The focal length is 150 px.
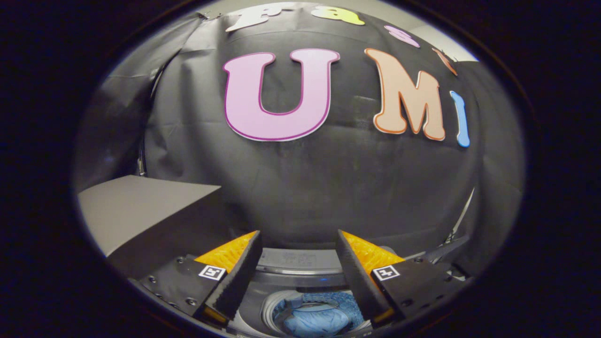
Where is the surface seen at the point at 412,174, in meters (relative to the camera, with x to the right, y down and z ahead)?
(0.315, -0.001, 0.373)

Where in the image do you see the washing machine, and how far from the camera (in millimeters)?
[300,263], 293 millimeters

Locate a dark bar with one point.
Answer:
(449, 247)

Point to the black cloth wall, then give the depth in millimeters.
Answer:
[300, 188], 378 millimeters

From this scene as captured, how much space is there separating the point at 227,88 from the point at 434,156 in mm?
645

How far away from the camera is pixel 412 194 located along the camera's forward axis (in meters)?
0.392

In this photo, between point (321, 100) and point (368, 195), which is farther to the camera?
point (368, 195)

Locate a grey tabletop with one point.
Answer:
(136,211)

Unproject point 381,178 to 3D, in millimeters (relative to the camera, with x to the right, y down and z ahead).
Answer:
(203, 10, 373)

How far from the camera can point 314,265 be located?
0.285 metres

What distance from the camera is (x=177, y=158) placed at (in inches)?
13.48

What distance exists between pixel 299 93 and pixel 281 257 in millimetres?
438

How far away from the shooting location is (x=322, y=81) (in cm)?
28.9

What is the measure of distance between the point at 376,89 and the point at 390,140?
152mm

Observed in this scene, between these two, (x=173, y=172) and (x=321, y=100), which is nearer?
(x=321, y=100)

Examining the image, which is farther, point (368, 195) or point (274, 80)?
point (368, 195)

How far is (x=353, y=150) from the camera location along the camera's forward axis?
1.150 feet

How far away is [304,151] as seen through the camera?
0.351 meters

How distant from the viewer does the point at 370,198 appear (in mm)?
389

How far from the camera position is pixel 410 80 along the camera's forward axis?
271 mm

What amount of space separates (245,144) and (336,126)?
0.222 meters
